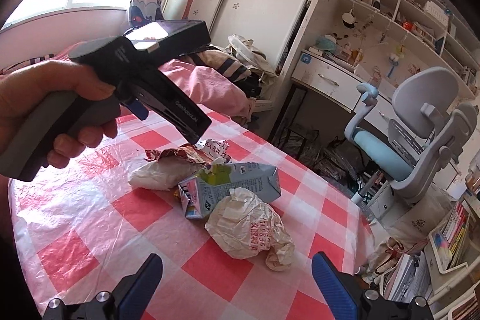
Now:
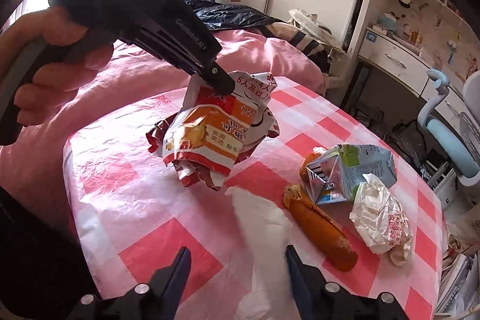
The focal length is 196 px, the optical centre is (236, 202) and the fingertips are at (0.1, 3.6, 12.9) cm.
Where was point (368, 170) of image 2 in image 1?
[240, 186]
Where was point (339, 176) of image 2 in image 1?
[196, 194]
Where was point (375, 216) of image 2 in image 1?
[233, 224]
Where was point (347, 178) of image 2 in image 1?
[208, 196]
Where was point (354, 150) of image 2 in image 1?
[227, 169]
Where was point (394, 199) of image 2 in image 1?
[267, 208]
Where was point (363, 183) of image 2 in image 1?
[227, 196]
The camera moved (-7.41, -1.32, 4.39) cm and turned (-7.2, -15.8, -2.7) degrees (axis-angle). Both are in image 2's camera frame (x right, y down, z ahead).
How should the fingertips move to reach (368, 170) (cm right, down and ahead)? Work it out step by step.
Match in image 1: (240, 186)
Lens distortion: too large to triangulate
Depth by eye ≈ 17.3 cm
Right of the camera ≈ 14.1 cm
Down from the camera ≈ -3.4 cm
Offset = (right, down, depth) - fingertips = (14.1, -3.4, 17.3) - (0.1, 3.6, 12.9) = (14.0, -7.0, 4.4) cm
If I closed now, would that point be between the fingertips? no
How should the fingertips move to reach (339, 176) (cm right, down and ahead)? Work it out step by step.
Match in image 1: (196, 194)
Lens distortion: too large to triangulate
Depth by eye ≈ 14.8 cm
Right of the camera ≈ 8.7 cm
Down from the camera ≈ -2.2 cm
Offset = (right, down, depth) - fingertips = (8.7, -2.2, 14.8) - (0.1, 3.6, 12.9) = (8.6, -5.8, 1.9) cm
If I closed now, would that point be between the fingertips? no
